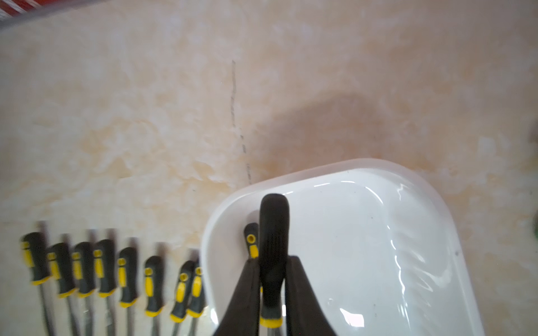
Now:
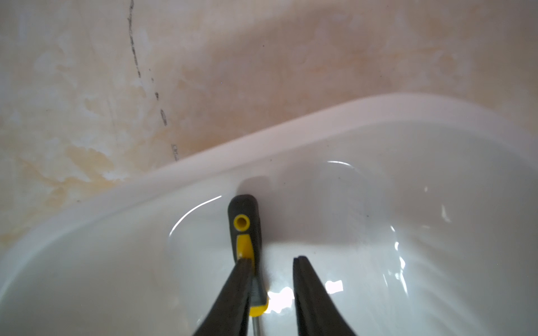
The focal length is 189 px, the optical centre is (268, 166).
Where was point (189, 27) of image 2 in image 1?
[262, 102]
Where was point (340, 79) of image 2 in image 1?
[345, 134]
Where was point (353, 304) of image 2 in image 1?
[347, 272]
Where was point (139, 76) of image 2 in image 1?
[233, 127]
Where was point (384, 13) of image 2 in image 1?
[373, 99]
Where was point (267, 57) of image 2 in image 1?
[303, 120]
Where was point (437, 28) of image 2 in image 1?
[405, 108]
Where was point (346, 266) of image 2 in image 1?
[344, 246]
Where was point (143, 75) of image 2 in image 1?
[236, 126]
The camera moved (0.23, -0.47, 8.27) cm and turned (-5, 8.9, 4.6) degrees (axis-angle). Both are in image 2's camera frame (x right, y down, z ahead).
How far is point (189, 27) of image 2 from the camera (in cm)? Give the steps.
Same point in image 1: (262, 102)
Lens distortion: small, but non-square pixels can throw off triangulation
Estimated depth ≈ 10.4 cm
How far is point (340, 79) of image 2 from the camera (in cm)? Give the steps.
Same point in image 1: (345, 134)
Lens distortion: small, but non-square pixels can throw off triangulation
Estimated depth ≈ 10.3 cm
